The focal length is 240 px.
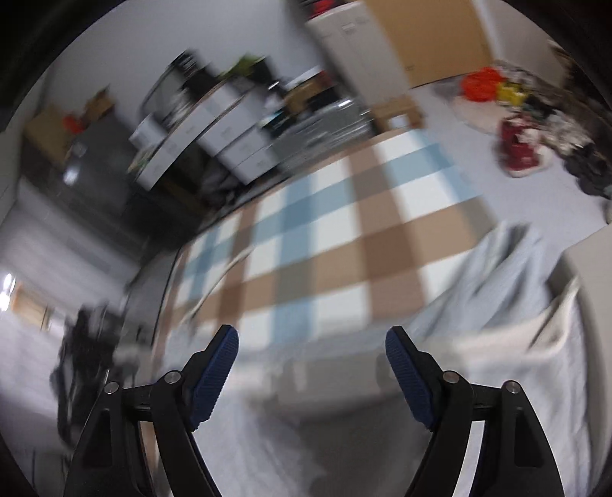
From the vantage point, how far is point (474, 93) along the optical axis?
739 millimetres

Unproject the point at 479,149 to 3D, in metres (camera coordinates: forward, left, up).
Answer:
(0.685, -0.666, 0.452)

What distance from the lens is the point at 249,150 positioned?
117.4 centimetres

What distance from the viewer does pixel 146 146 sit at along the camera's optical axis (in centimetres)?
103.8

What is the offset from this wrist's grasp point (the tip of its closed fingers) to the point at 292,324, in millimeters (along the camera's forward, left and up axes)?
(134, 23, -33)

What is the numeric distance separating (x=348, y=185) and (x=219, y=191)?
137.9cm

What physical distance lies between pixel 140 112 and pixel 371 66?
5.152 feet

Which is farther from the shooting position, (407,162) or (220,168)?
(220,168)

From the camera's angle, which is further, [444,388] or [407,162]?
[407,162]

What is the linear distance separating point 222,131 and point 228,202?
0.556 metres

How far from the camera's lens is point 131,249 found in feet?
6.111

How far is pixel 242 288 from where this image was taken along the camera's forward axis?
34.4 centimetres

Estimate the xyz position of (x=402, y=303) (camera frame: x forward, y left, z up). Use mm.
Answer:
(205, -83, -37)

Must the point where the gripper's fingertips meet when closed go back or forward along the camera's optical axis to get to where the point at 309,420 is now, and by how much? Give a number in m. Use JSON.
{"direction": "forward", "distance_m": 0.051}

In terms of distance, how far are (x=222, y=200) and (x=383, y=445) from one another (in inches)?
64.20

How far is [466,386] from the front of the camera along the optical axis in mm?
60

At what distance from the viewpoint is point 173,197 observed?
57.57 inches

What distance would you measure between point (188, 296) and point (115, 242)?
2.153 m

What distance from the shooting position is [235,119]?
39.75 inches

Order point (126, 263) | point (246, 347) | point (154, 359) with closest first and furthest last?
point (246, 347) < point (154, 359) < point (126, 263)

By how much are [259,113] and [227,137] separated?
0.713ft

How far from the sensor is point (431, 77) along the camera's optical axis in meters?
1.034

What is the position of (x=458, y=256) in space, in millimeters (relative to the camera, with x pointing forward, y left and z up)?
(193, -138, 6)

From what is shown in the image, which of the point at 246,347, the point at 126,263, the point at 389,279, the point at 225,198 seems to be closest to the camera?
the point at 389,279

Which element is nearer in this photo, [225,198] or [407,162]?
[407,162]

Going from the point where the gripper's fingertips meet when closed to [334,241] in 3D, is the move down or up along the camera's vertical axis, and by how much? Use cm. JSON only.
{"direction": "up", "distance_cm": 6.2}

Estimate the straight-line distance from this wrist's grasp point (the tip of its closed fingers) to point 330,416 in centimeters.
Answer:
10.6
